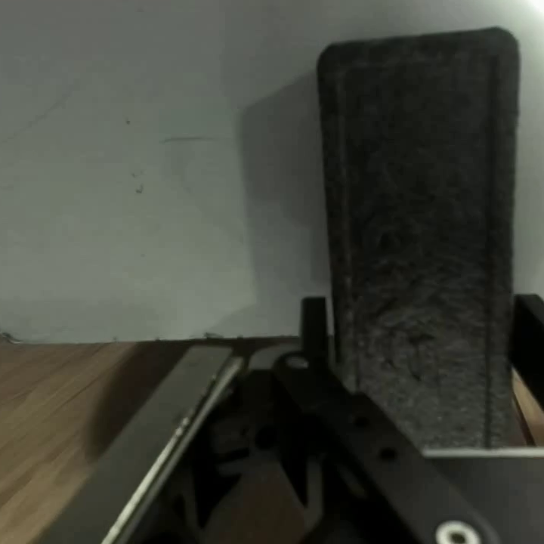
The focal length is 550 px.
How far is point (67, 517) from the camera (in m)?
0.080
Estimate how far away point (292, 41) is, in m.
0.171
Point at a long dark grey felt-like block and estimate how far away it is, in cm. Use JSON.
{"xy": [416, 93], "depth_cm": 14.0}
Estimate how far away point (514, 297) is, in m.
0.167
